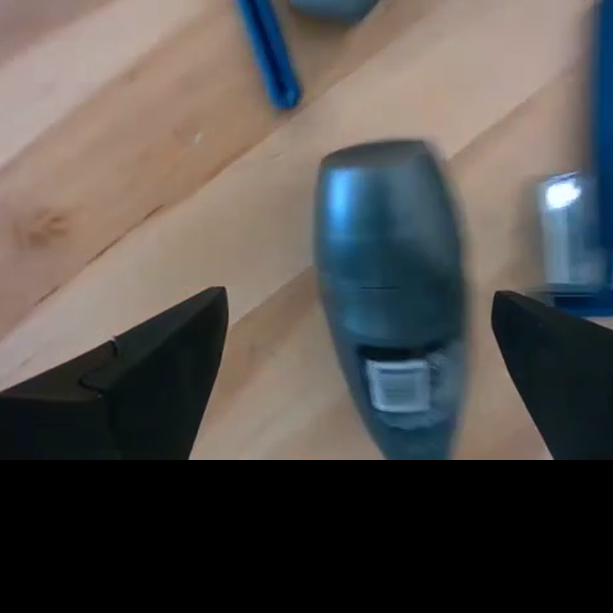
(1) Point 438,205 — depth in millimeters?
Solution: 120
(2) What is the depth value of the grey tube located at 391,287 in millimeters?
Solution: 119
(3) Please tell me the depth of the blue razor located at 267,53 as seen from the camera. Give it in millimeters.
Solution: 133
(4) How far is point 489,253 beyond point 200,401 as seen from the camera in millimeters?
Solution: 66
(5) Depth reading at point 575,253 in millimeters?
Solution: 146
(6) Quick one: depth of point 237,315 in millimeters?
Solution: 153
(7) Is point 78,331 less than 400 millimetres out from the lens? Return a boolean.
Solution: True
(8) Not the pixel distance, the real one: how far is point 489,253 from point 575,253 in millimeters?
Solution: 29
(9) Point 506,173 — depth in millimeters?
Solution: 152
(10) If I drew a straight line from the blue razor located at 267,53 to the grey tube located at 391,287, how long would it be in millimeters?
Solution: 83
